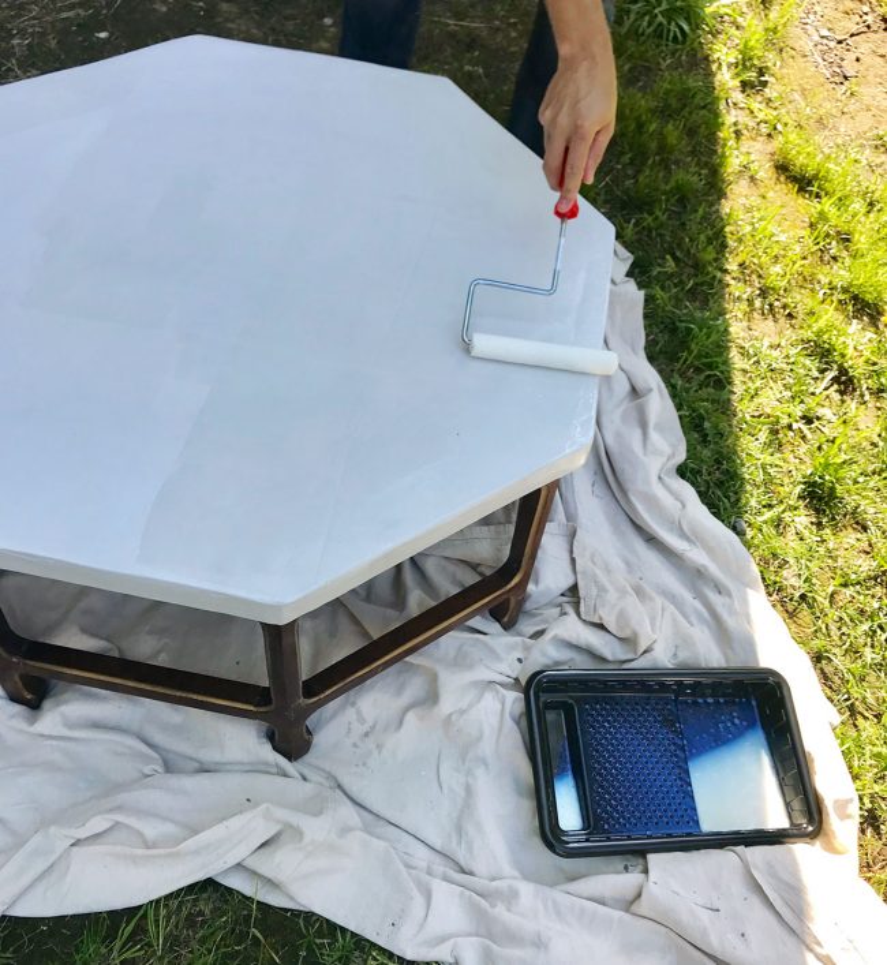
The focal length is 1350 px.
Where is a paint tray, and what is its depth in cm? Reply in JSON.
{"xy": [667, 759], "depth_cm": 150.3}
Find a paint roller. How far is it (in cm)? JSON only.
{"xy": [528, 344], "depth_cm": 126.3}
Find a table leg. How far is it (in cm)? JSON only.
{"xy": [524, 552], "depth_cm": 144.3}
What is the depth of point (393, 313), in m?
1.294
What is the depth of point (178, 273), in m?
1.296
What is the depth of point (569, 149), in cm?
127.5
